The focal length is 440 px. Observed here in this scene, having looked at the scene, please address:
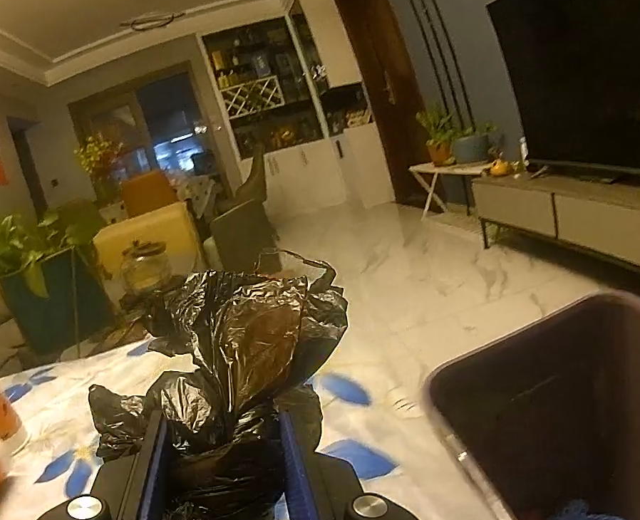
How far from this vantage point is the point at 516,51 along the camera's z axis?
183.4 cm

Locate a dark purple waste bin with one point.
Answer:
[606, 423]

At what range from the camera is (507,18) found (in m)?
1.781

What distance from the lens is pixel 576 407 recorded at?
0.361m

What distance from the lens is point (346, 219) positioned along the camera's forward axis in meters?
4.182

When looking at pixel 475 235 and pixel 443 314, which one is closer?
pixel 443 314

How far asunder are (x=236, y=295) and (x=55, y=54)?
5.154 meters

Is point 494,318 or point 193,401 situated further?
point 494,318

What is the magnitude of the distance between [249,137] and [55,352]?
15.023 ft

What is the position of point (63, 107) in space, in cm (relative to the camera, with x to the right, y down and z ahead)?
(-293.3, -194.7, 443.0)

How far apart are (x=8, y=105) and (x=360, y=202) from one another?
399.9cm

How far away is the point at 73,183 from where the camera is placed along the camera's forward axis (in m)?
4.638

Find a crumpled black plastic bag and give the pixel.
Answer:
(249, 352)

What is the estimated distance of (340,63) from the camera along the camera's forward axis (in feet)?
14.163

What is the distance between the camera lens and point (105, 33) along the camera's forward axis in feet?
12.790

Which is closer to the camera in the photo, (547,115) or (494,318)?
(494,318)

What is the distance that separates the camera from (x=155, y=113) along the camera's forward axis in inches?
186.07

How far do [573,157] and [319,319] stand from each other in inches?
81.17

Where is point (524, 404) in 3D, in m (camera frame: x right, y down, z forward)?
(0.189, 0.119, 0.350)
